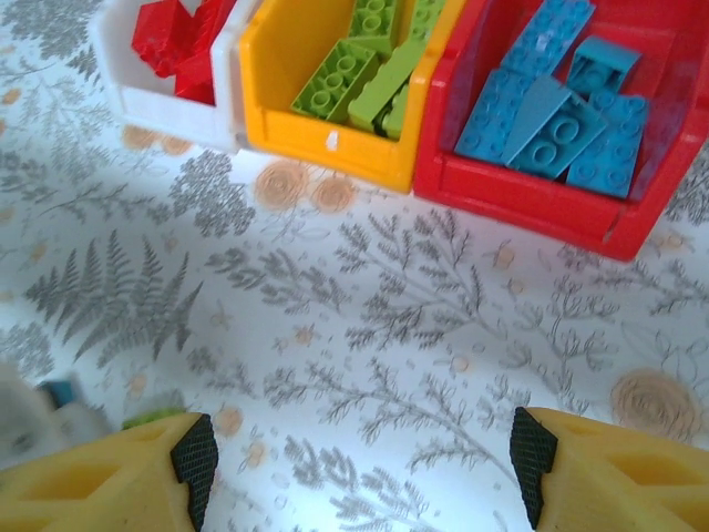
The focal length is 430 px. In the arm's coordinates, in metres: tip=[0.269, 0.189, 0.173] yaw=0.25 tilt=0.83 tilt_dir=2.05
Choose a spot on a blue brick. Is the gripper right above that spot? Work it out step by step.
Blue brick: pixel (483, 139)
Where the gripper would land: (431, 428)
Error right in the image ≈ 0.046 m
Error up in the image ≈ 0.161 m
Image right, in the arm's axes = (cos(yaw), sin(yaw)) = (cos(0.25), sin(0.25)) = (0.969, 0.247)
Image up, in the arm's axes = (-sin(yaw), cos(yaw)) = (-0.247, 0.969)
Move = error right * image right + error up * image up = 0.046 * (0.969, 0.247) + 0.161 * (-0.247, 0.969) = (0.005, 0.167) m
New position = tip + move = (0.269, 0.189) + (0.005, 0.167) = (0.274, 0.356) m
Length of the move = sqrt(0.005^2 + 0.167^2) = 0.167 m
Lined up (within 0.02 m)? 0.167 >= 0.02, so no
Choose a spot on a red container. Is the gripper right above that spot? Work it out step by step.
Red container: pixel (666, 30)
Where the gripper would land: (431, 428)
Error right in the image ≈ 0.168 m
Error up in the image ≈ 0.233 m
Image right, in the arm's axes = (cos(yaw), sin(yaw)) = (cos(0.25), sin(0.25)) = (0.969, 0.247)
Image up, in the arm's axes = (-sin(yaw), cos(yaw)) = (-0.247, 0.969)
Move = error right * image right + error up * image up = 0.168 * (0.969, 0.247) + 0.233 * (-0.247, 0.969) = (0.105, 0.267) m
New position = tip + move = (0.269, 0.189) + (0.105, 0.267) = (0.374, 0.456) m
Length of the move = sqrt(0.105^2 + 0.267^2) = 0.287 m
Lined up (within 0.02 m)? 0.287 >= 0.02, so no
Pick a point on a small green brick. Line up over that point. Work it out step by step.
Small green brick: pixel (350, 65)
Where the gripper would land: (431, 428)
Error right in the image ≈ -0.035 m
Error up in the image ≈ 0.241 m
Image right, in the arm's axes = (cos(yaw), sin(yaw)) = (cos(0.25), sin(0.25)) = (0.969, 0.247)
Image up, in the arm's axes = (-sin(yaw), cos(yaw)) = (-0.247, 0.969)
Move = error right * image right + error up * image up = -0.035 * (0.969, 0.247) + 0.241 * (-0.247, 0.969) = (-0.093, 0.225) m
New position = tip + move = (0.269, 0.189) + (-0.093, 0.225) = (0.176, 0.414) m
Length of the move = sqrt((-0.093)^2 + 0.225^2) = 0.243 m
Lined up to begin with (within 0.02 m)? 0.243 >= 0.02, so no
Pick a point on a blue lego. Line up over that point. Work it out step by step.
Blue lego: pixel (559, 21)
Where the gripper would land: (431, 428)
Error right in the image ≈ 0.104 m
Error up in the image ≈ 0.241 m
Image right, in the arm's axes = (cos(yaw), sin(yaw)) = (cos(0.25), sin(0.25)) = (0.969, 0.247)
Image up, in the arm's axes = (-sin(yaw), cos(yaw)) = (-0.247, 0.969)
Move = error right * image right + error up * image up = 0.104 * (0.969, 0.247) + 0.241 * (-0.247, 0.969) = (0.041, 0.259) m
New position = tip + move = (0.269, 0.189) + (0.041, 0.259) = (0.310, 0.448) m
Length of the move = sqrt(0.041^2 + 0.259^2) = 0.262 m
Lined up to begin with (within 0.02 m)? 0.262 >= 0.02, so no
